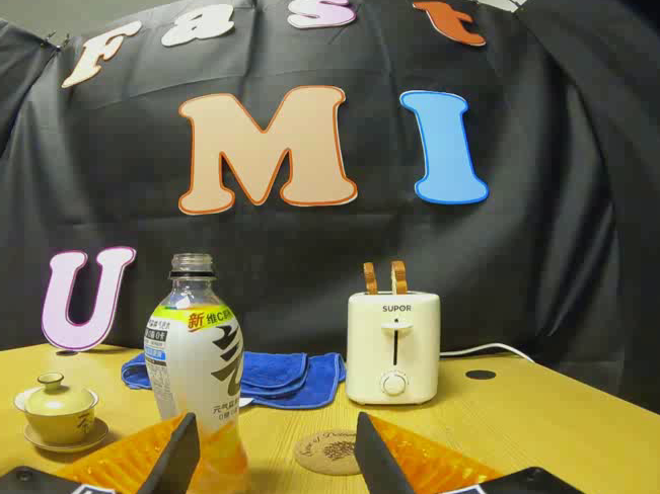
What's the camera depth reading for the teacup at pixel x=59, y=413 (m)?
Around 0.168 m.
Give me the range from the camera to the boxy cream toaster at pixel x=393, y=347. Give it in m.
The boxy cream toaster at pixel x=393, y=347 sits about 0.361 m away.
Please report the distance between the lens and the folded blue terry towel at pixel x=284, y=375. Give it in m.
0.459 m.
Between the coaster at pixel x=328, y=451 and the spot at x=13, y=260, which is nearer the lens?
The closer one is the coaster at pixel x=328, y=451.
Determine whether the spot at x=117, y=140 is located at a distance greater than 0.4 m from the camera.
yes
